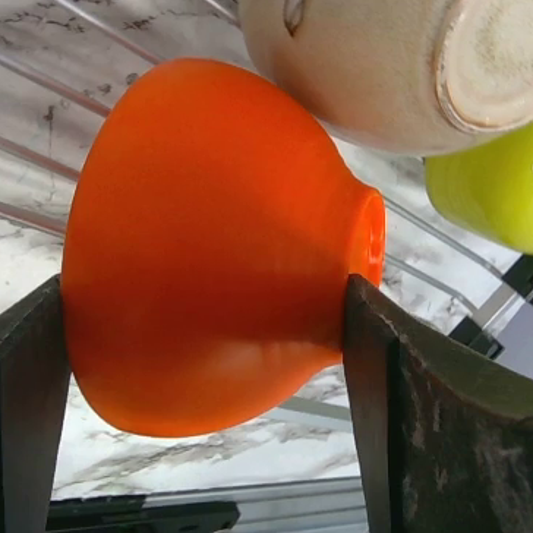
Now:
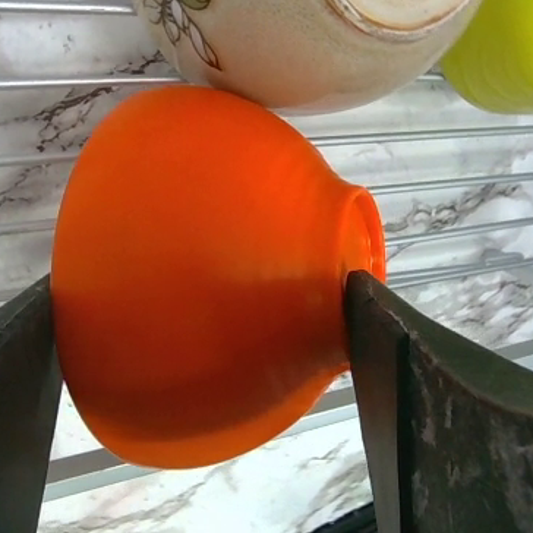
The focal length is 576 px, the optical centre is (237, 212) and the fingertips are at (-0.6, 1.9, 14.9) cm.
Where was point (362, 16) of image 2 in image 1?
[444, 82]
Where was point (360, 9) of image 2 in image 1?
[447, 76]
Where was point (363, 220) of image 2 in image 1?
[370, 223]
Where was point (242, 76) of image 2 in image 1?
[310, 55]
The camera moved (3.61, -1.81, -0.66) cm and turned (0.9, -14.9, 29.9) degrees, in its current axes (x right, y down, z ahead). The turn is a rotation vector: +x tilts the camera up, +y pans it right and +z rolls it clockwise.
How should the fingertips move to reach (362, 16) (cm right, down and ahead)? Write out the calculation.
In image 1: (444, 82)
Lens distortion: small
Corrected for the turn = (444, 82) rotated by (-0.9, 14.9, -29.9) degrees = (518, -60)
Parallax in x = 518 - 362 = 156 px
Pixels from centre = 518 - 237 = 281 px
Depth = (focal length × move right - pixels from centre × move ahead) / parallax = (576 × 3.61 - 281 × (-0.66)) / 156 = (2079.36 - (-185.46)) / 156 = 2264.82 / 156 = 14.5 cm
Right of the camera = (x - centre x) × depth / focal length = (362 - 237) × 14.5 / 576 = 3.1 cm
Down from the camera = (y - centre y) × depth / focal length = (16 - 212) × 14.5 / 576 = -4.9 cm
From the fingertips = (right, down, depth) - fingertips = (3.1, -4.9, 14.5) - (-0.6, 1.9, 14.9) = (3.7, -6.8, -0.4) cm
Between the fingers? no
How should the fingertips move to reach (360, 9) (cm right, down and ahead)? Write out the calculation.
In image 1: (447, 76)
Lens distortion: small
Corrected for the turn = (447, 76) rotated by (-0.9, 14.9, -29.9) degrees = (518, -68)
Parallax in x = 518 - 360 = 158 px
Pixels from centre = 518 - 237 = 281 px
Depth = (focal length × move right - pixels from centre × move ahead) / parallax = (576 × 3.61 - 281 × (-0.66)) / 158 = (2079.36 - (-185.46)) / 158 = 2264.82 / 158 = 14.3 cm
Right of the camera = (x - centre x) × depth / focal length = (360 - 237) × 14.3 / 576 = 3.1 cm
Down from the camera = (y - centre y) × depth / focal length = (9 - 212) × 14.3 / 576 = -5.0 cm
From the fingertips = (right, down, depth) - fingertips = (3.1, -5.0, 14.3) - (-0.6, 1.9, 14.9) = (3.7, -6.9, -0.6) cm
Between the fingers? no
